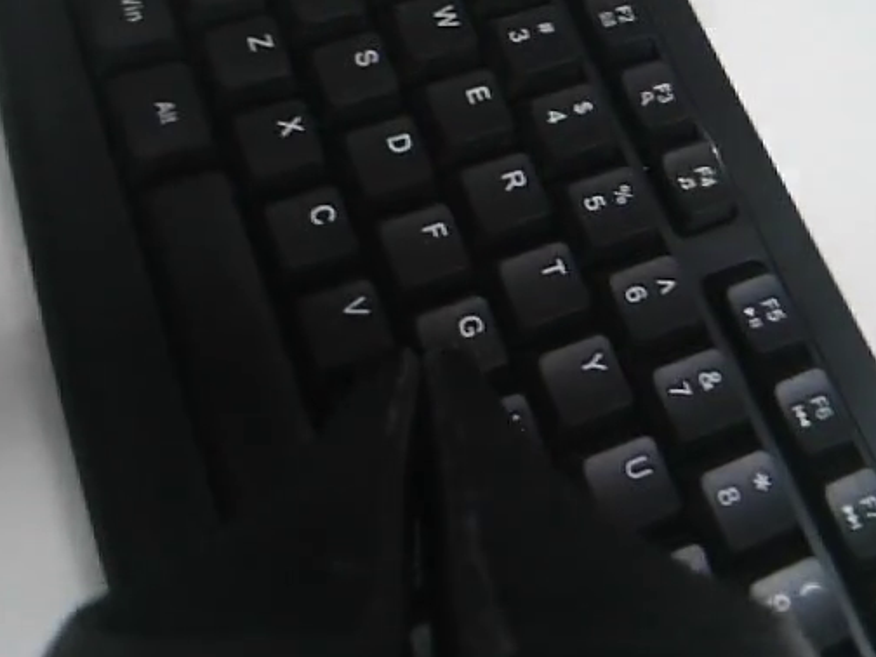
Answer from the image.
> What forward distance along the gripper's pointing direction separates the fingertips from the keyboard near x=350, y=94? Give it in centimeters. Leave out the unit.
6.6
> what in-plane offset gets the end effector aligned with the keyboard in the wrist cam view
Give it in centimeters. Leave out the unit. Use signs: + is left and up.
1.2, 3.7
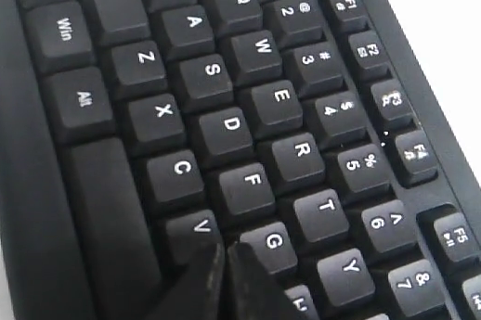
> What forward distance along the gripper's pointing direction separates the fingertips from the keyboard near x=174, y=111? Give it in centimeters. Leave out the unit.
3.6
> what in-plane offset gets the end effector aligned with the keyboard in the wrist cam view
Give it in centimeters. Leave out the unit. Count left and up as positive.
1.5, 4.2
